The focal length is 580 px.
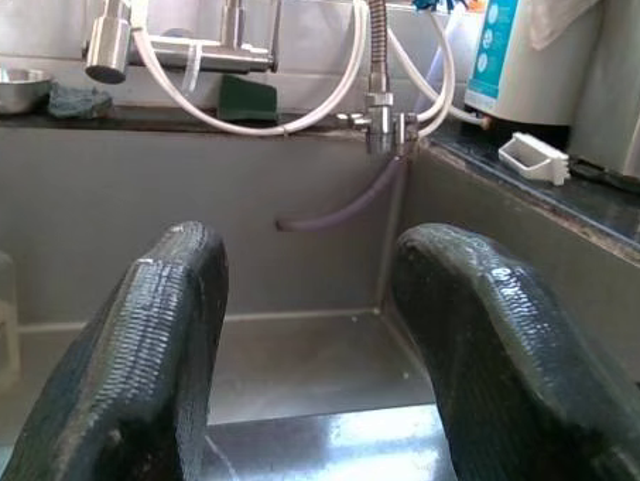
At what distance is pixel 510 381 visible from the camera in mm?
65

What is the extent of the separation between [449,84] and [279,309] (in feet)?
1.01

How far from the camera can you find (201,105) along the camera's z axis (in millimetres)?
598

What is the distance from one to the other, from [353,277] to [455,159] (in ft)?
0.64

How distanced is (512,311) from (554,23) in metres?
0.54

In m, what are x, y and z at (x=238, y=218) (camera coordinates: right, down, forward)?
(-0.088, -0.024, 0.599)

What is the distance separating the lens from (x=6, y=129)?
1.624ft

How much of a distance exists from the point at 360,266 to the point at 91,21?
39.2cm

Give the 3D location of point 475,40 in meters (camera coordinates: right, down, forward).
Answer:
(0.173, -0.225, 0.637)

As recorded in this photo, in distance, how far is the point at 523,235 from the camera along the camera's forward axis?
18.03 inches

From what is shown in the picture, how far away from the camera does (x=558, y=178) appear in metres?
0.48

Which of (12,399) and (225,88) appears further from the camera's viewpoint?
(225,88)

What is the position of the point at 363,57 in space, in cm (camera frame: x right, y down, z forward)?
(4.7, -20.1, 61.7)

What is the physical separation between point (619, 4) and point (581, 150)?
0.13 meters

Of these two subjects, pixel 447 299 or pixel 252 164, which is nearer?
pixel 447 299

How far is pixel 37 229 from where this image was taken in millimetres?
537

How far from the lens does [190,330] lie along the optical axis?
6.7cm

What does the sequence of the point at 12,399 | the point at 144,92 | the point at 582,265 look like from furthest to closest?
the point at 144,92 → the point at 12,399 → the point at 582,265

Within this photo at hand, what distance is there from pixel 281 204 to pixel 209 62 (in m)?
0.17

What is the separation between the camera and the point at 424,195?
590mm

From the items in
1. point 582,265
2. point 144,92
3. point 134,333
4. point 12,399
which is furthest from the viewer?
point 144,92

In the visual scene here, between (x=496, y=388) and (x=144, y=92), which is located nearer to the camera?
(x=496, y=388)

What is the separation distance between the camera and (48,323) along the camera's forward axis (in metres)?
0.57
